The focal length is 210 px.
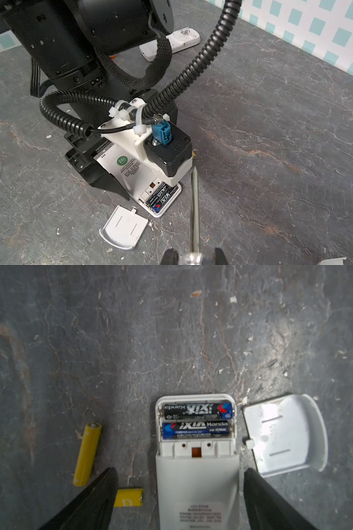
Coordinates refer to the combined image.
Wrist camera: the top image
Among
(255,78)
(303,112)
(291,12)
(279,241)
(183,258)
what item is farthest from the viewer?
(291,12)

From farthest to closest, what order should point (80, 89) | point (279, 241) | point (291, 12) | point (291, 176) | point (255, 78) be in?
point (291, 12) > point (255, 78) > point (291, 176) > point (279, 241) > point (80, 89)

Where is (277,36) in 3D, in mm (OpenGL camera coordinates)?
(282, 248, -571)

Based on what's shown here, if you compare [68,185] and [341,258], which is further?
[68,185]

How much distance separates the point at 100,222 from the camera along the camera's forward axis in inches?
11.09

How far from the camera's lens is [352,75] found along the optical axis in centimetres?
45.4

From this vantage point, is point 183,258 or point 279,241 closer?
point 183,258

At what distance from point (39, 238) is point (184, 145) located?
9.22 inches

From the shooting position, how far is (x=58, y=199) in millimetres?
308

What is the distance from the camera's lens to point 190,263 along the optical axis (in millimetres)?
80

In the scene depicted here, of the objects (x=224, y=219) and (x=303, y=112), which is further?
(x=303, y=112)

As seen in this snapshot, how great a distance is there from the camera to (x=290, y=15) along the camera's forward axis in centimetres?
52.0

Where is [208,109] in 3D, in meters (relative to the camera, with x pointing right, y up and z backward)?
(0.062, 0.040, -0.392)

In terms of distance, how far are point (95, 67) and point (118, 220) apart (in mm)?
179

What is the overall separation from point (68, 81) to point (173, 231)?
0.20 metres

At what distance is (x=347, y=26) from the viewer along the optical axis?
42.6 centimetres

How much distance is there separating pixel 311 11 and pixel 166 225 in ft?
1.77

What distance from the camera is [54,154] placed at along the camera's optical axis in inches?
14.08

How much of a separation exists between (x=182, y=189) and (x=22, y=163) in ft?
0.84

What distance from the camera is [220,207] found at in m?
0.28

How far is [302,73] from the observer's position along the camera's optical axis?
1.435ft

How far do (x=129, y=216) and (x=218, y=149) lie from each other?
0.530 feet

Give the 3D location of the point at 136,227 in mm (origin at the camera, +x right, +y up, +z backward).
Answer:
(-50, -115, -271)
